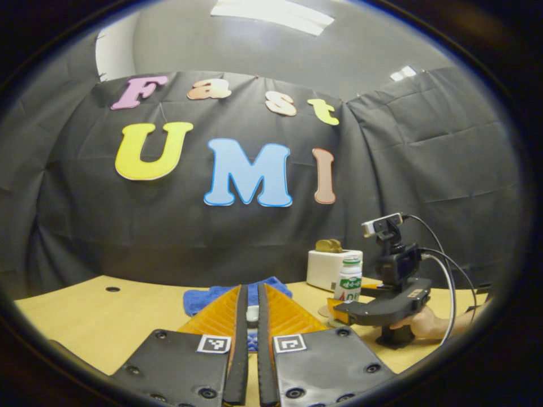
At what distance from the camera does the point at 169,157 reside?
61.7 cm

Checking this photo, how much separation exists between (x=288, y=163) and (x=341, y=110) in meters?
0.732

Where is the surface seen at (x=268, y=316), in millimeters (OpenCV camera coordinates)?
(0, 71, 83)

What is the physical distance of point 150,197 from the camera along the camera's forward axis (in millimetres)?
577

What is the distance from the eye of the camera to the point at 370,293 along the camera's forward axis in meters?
0.308

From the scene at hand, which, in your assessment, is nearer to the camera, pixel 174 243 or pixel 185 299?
pixel 185 299

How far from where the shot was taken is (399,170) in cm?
76.9

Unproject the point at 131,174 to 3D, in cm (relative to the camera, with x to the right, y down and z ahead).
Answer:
(-54.1, -13.6, 55.0)

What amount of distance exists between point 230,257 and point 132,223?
41.3cm

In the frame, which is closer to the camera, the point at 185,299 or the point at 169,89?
the point at 185,299

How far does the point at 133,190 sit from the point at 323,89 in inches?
58.79

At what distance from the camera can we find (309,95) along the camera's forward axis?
3.220 feet

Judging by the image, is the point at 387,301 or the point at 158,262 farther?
the point at 158,262

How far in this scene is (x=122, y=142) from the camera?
0.542m

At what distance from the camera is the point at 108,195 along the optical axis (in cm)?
50.5

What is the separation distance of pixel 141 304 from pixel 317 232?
0.768m

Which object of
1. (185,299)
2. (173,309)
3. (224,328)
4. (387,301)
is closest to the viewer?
(224,328)

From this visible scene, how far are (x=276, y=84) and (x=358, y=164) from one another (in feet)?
2.451

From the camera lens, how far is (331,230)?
83.7 centimetres

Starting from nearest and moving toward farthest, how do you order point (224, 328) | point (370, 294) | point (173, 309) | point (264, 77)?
point (224, 328)
point (370, 294)
point (173, 309)
point (264, 77)

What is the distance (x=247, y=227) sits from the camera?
688 mm

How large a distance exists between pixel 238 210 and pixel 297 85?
105.1 centimetres

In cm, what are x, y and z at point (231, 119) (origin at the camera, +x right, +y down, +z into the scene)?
(-17.8, -44.5, 75.0)
